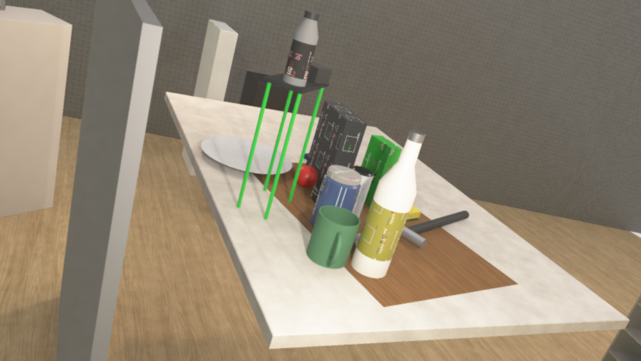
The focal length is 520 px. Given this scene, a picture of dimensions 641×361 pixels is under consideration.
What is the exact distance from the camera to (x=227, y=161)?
137.9cm

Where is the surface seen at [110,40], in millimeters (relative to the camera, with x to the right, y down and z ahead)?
(-366, -244, 908)

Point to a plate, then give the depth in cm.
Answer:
(239, 153), 146.2 cm

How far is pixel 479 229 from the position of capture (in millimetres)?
1461

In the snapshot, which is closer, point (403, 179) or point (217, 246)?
point (403, 179)

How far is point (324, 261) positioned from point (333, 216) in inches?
4.03

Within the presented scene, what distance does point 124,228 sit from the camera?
0.616m

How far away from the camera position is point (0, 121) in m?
2.215

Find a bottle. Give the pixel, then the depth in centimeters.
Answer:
(302,50), 102.4 centimeters

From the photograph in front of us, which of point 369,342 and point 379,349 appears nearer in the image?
point 369,342

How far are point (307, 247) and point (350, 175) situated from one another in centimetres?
18.8

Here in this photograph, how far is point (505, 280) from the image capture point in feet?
3.949

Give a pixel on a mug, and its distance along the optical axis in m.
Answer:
(333,236), 1.003 m

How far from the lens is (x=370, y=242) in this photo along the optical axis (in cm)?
101.9

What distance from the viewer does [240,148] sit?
1503 mm

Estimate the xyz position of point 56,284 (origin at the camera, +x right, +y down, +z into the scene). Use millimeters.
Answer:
(-1068, 418, 2101)

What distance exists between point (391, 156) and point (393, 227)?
36.3cm

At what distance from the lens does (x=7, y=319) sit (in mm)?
1858

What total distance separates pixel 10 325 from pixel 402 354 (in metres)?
1.558

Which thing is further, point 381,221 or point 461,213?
point 461,213
